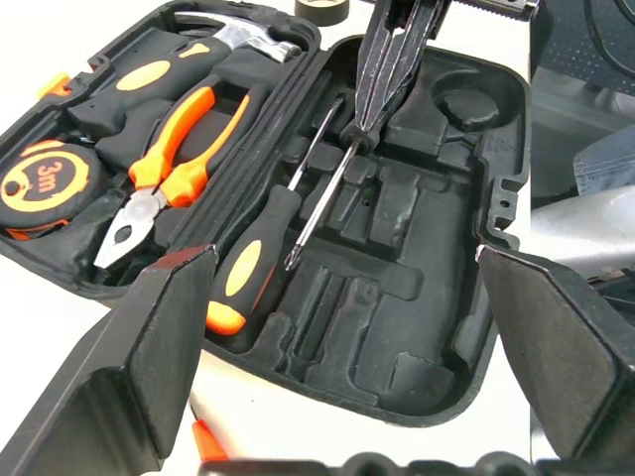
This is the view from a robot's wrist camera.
Input: Let me know the depth of the hammer near [234, 39].
A) 13.9 cm
B) 28.8 cm
Output: B)
Input: Give me the range from the camera to the point at [32, 313].
A) 12.9 cm
B) 19.5 cm
Output: B)
Input: Q: distance between the hammer near [234, 39] and the point at [26, 158]?
A) 9.3 cm
B) 27.8 cm
C) 16.1 cm
D) 48.0 cm
Output: C)
Input: Check which of the point at [184, 59] and the point at [26, 158] is farther from the camera.
A) the point at [184, 59]
B) the point at [26, 158]
Output: A)
Input: Would you say the point at [196, 17] sits under 52 cm away from the camera?
A) Yes
B) No
Output: A)
